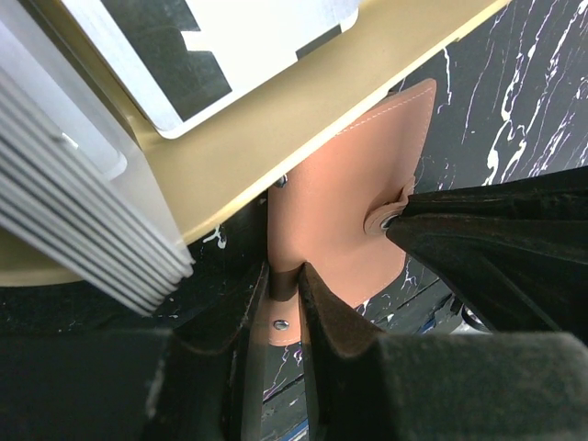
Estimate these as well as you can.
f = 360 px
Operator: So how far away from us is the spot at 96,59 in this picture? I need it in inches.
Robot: 3 inches
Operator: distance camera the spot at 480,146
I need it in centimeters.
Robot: 23 centimeters
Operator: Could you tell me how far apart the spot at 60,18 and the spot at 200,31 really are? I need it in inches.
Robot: 1 inch
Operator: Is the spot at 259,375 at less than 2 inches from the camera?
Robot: no
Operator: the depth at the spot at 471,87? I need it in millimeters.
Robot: 186 millimeters
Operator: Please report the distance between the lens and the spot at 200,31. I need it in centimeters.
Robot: 7 centimeters
